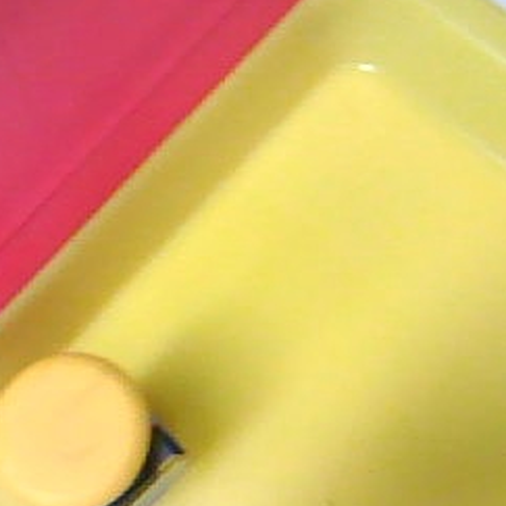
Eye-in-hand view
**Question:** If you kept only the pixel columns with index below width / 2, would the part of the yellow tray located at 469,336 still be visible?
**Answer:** no

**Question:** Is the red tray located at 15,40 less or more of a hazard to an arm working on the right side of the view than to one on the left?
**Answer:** less

